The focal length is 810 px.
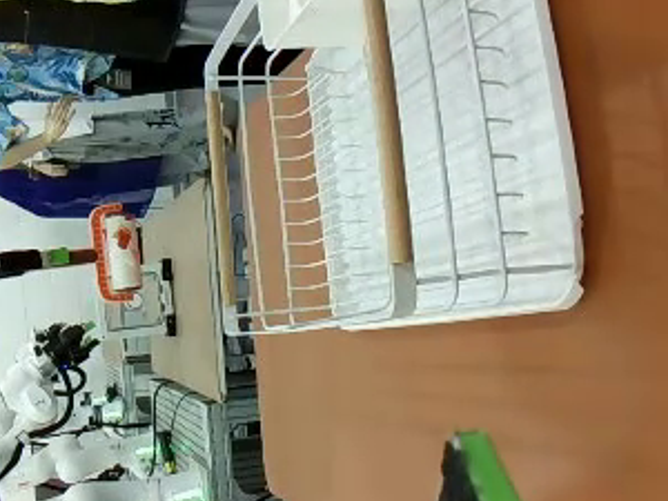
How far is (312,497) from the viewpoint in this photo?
3.412ft

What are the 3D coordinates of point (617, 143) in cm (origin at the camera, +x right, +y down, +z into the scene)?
(18.2, -6.8, 49.2)

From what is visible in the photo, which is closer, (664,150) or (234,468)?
(664,150)

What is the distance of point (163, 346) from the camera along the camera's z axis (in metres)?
2.602

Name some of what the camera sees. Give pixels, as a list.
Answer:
- rack (408, 112)

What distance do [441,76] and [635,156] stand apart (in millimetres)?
245

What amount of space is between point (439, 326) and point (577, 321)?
19.8 cm

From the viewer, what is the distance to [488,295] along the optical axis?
2.062 feet

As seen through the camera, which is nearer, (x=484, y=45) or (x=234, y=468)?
(x=484, y=45)

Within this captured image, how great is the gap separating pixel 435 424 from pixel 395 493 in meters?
0.120

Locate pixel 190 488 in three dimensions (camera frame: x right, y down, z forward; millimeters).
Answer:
(-414, 706, 2283)

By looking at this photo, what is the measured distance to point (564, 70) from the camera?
0.535 meters

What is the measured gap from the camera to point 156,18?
188.1cm

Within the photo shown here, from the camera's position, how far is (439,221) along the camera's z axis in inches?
27.65

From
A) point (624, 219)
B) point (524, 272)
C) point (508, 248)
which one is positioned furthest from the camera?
point (508, 248)

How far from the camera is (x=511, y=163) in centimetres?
59.6

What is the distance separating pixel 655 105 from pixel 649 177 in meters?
0.043

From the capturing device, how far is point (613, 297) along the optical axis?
1.659 ft
